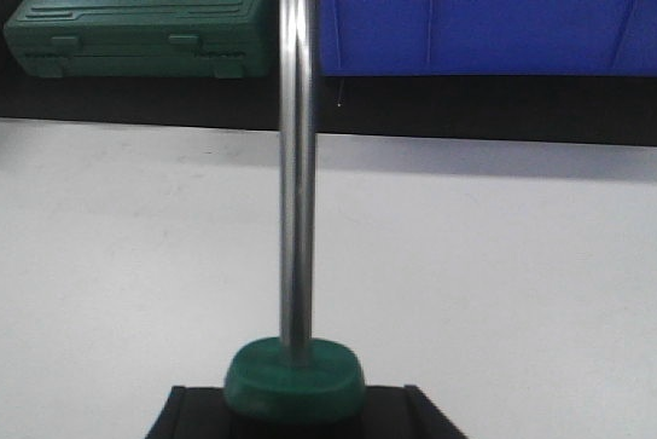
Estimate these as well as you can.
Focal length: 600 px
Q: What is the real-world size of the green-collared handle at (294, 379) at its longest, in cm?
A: approximately 2.2 cm
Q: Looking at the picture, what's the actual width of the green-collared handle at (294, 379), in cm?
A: approximately 1.2 cm
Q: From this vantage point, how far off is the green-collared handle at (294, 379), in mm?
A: approximately 92 mm
